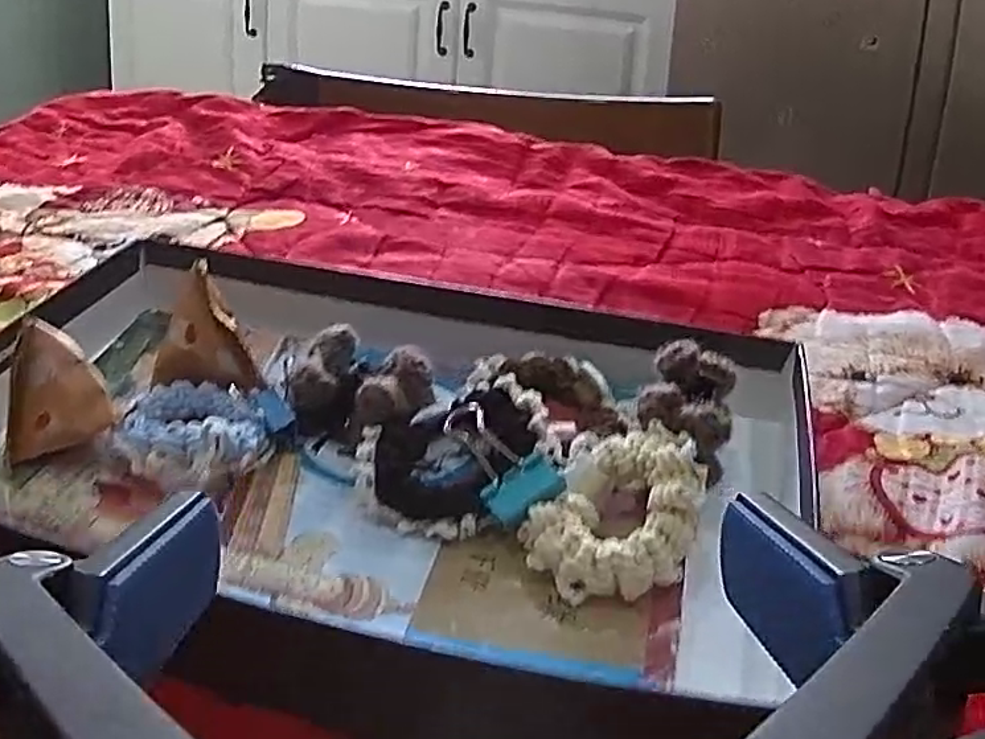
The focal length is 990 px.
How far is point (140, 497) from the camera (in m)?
0.339
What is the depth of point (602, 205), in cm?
65.0
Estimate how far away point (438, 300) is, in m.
0.444
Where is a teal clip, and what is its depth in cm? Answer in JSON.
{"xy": [521, 487], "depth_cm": 33.2}
